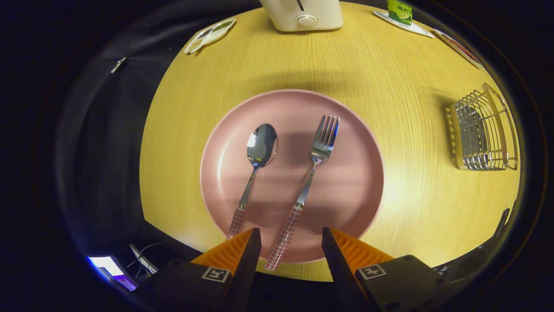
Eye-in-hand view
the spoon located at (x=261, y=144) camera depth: 19 cm
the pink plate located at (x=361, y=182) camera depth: 15 cm
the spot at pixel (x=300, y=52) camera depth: 21 cm
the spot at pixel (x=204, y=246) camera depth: 22 cm
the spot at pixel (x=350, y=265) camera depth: 7 cm
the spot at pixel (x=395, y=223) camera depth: 13 cm
